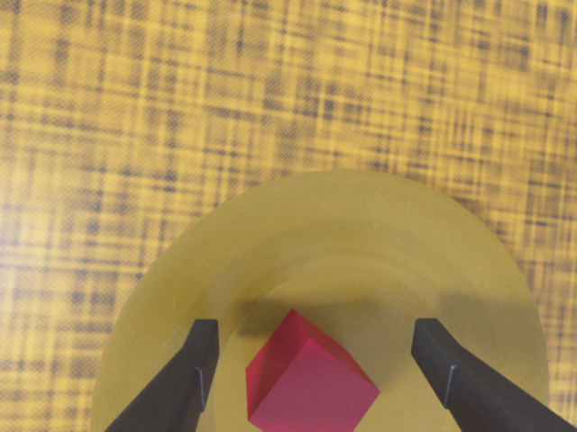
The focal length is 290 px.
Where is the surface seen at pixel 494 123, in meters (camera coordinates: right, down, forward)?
(0.112, -0.050, 0.161)

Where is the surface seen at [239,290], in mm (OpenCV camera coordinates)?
(-22, 33, 130)

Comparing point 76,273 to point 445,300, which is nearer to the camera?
point 76,273

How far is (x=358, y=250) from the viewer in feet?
0.460

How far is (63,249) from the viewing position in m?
0.126

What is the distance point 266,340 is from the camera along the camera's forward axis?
0.136 m

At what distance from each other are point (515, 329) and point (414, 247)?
67 millimetres

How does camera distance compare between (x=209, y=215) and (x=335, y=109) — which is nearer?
(x=209, y=215)

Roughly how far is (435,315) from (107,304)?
0.156 m

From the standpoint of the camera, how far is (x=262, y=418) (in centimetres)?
10.1

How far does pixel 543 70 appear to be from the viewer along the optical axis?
166 millimetres

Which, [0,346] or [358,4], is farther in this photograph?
[358,4]

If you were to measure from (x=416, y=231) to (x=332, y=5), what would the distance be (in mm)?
118

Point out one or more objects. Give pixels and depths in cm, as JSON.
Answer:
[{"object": "block", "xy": [306, 382], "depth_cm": 10.4}, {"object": "plate", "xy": [338, 280], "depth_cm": 14.2}]

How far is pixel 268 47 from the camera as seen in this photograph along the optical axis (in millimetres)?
140

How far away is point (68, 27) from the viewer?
0.413 feet

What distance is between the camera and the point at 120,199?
0.129m

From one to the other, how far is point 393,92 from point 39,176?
168 mm
